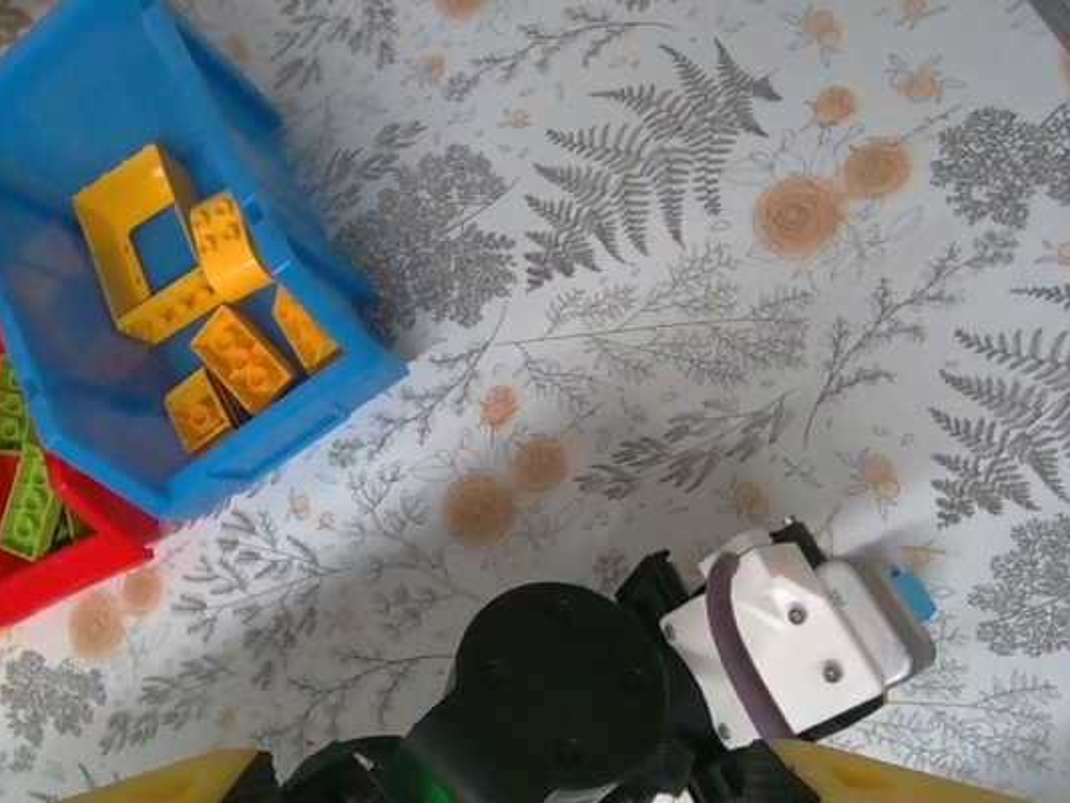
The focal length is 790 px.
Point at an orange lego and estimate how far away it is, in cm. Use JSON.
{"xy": [221, 241], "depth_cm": 43.1}
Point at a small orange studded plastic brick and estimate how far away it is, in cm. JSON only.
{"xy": [251, 370], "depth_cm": 43.8}
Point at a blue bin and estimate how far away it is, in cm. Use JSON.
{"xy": [109, 79], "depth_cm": 42.2}
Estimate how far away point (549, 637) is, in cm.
21.0
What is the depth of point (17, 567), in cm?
47.0
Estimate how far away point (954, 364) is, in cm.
35.3
